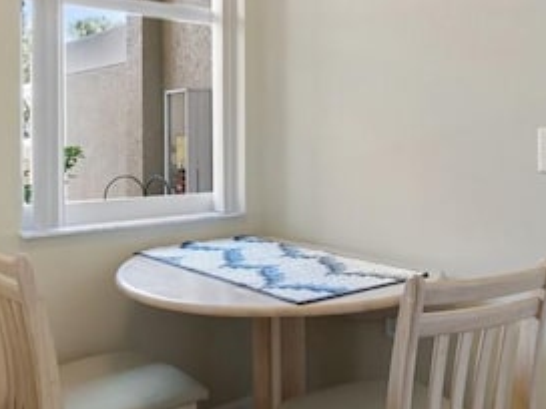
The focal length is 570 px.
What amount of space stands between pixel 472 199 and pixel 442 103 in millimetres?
325

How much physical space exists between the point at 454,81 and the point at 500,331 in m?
0.86

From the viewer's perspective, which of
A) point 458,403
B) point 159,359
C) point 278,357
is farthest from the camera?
point 159,359

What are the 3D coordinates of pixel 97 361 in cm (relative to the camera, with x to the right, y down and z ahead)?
(-60, 52, 193)

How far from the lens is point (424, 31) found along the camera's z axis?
1930 millimetres

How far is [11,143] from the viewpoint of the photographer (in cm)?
187

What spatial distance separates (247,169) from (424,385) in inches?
45.2

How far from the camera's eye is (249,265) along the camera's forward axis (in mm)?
1984

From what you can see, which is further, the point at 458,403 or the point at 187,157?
the point at 187,157

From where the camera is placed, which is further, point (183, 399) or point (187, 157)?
point (187, 157)

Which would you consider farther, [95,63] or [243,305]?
[95,63]

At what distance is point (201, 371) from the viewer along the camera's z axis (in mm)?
2499

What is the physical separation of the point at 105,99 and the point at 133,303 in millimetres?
824

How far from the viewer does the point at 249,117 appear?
2.57 m

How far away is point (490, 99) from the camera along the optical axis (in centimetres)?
178

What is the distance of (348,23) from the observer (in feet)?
7.14

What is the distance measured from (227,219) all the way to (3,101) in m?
1.09

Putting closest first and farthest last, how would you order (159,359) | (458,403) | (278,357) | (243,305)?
(458,403)
(243,305)
(278,357)
(159,359)

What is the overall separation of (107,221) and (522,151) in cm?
148

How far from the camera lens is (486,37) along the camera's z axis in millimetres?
1763

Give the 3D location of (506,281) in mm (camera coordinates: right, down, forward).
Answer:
(483, 153, 1281)

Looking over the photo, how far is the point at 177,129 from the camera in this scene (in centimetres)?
246

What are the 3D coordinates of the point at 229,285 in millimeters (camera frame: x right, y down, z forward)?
(-139, 237, 1751)
